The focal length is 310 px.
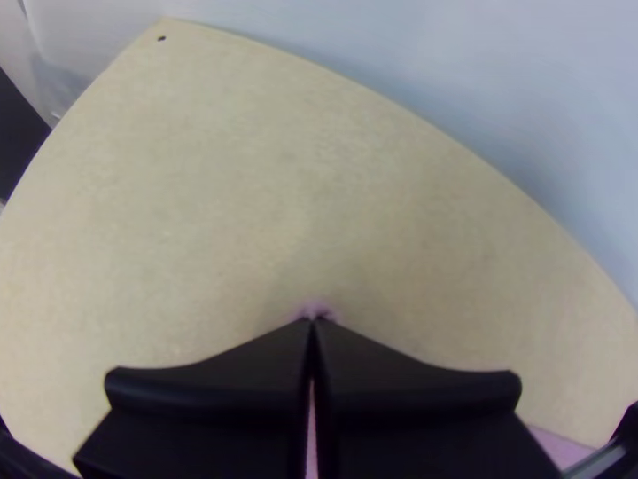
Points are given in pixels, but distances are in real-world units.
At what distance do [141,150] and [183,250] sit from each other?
7.0 cm

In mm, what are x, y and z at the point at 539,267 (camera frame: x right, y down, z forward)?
(159, 19, 178)

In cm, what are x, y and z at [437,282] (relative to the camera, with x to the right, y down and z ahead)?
(6.6, 2.4, 16.2)

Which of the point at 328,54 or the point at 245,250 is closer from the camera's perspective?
the point at 245,250

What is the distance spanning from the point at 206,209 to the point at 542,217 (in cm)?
23.5

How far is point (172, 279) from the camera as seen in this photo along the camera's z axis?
140 millimetres

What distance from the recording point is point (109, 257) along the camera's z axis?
0.448ft

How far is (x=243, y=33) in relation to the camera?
0.191 metres

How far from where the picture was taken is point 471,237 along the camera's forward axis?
173 millimetres

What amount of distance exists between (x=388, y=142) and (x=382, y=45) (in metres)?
0.067

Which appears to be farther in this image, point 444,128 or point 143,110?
point 444,128

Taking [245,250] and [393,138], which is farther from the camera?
[393,138]

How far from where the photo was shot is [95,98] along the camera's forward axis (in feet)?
0.523

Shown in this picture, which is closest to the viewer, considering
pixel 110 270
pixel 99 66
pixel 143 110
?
pixel 110 270

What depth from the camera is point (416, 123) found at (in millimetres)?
189

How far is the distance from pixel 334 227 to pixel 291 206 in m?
0.025

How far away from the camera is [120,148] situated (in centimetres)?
15.3

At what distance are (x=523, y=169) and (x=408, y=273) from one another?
0.140 metres

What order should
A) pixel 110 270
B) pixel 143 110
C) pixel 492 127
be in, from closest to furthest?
pixel 110 270 < pixel 143 110 < pixel 492 127

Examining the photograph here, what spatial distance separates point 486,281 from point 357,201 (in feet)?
0.308

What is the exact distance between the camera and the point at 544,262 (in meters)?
0.180

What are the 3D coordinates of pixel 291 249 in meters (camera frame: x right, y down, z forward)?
(-0.014, 0.005, 0.154)

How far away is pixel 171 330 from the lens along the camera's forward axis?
0.438 ft
